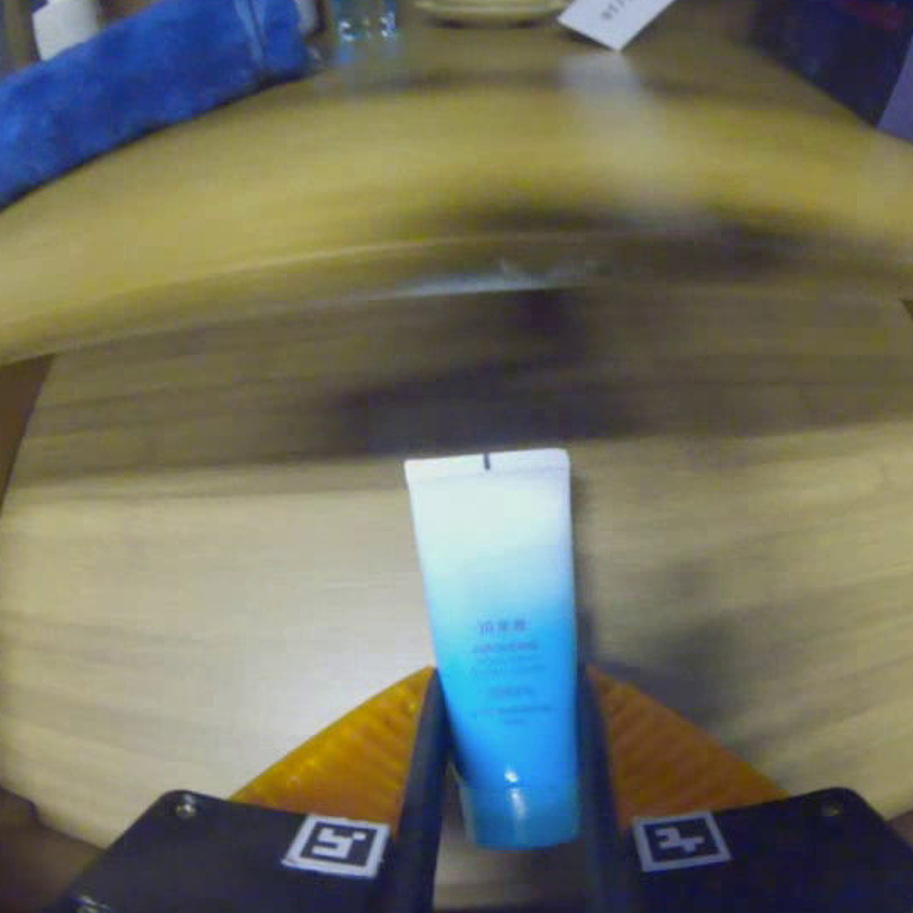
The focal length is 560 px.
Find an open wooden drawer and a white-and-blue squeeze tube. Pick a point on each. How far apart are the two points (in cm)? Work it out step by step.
Open wooden drawer: pixel (182, 635), depth ≈ 17.4 cm
White-and-blue squeeze tube: pixel (501, 635), depth ≈ 12.5 cm
Gap in the image plane ≈ 12.6 cm
Depth gap = 17.4 − 12.5 = 4.9 cm
Distance = √(gap in the image plane² + depth gap²) = √(12.6² + 4.9²) = 13.5 cm
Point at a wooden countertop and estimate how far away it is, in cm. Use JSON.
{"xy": [504, 177], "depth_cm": 11.1}
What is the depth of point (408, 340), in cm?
23.6
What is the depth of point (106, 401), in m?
0.216
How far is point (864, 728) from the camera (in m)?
0.168
